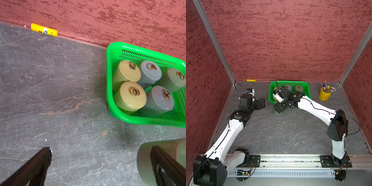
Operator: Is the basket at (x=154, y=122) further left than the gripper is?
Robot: no
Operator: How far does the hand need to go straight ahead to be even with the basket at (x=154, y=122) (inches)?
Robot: 5.3 inches
